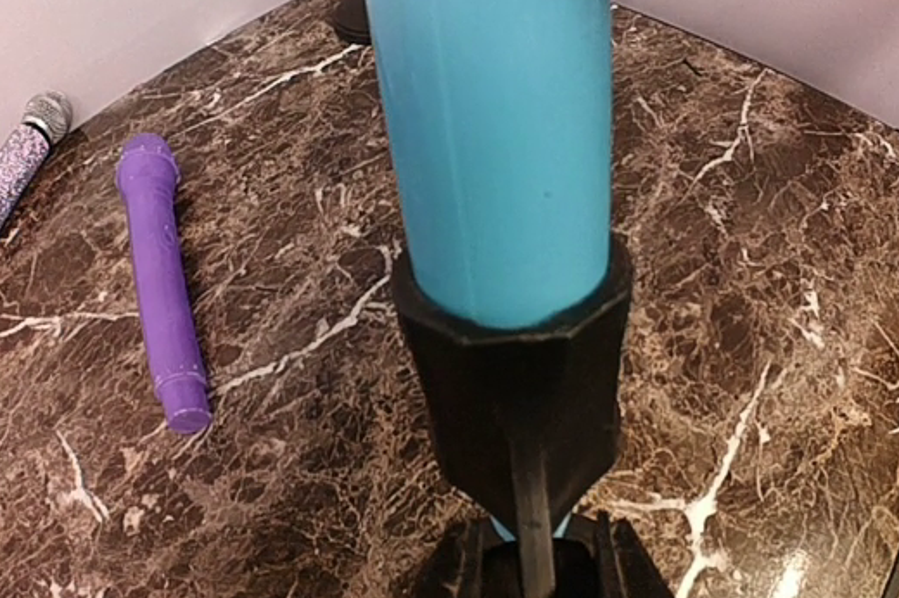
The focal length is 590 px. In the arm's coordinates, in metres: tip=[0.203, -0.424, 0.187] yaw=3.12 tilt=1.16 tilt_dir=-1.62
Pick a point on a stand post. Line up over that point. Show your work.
Stand post: at (531, 498)
Going straight down, the gripper lands at: (541, 546)
Error right in the picture ≈ -0.002 m
Error up in the picture ≈ 0.006 m
Picture right, in the arm's axes = (cos(yaw), sin(yaw)) = (cos(3.12), sin(3.12)) = (-1.000, 0.022)
Picture up, in the arm's axes = (-sin(yaw), cos(yaw)) = (-0.022, -1.000)
Move = error right * picture right + error up * picture up = -0.002 * (-1.000, 0.022) + 0.006 * (-0.022, -1.000) = (0.002, -0.006) m
Goal = tip + move = (0.203, -0.424) + (0.002, -0.006) = (0.205, -0.430) m
Length of the move = sqrt(0.002^2 + (-0.006)^2) = 0.006 m
Already lined up (within 0.02 m)? 0.006 < 0.02, so yes
